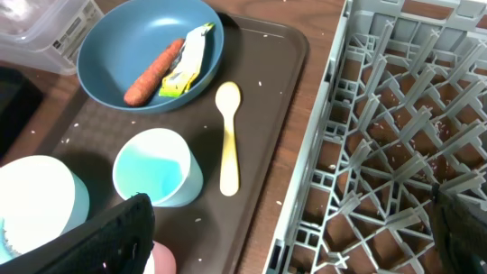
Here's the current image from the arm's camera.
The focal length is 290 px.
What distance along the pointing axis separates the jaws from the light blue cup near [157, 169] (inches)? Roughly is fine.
8 inches

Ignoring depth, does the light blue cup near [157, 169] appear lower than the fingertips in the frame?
no

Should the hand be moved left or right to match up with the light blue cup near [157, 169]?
left

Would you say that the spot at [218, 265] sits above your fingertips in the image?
no

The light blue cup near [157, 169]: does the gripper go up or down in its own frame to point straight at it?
down

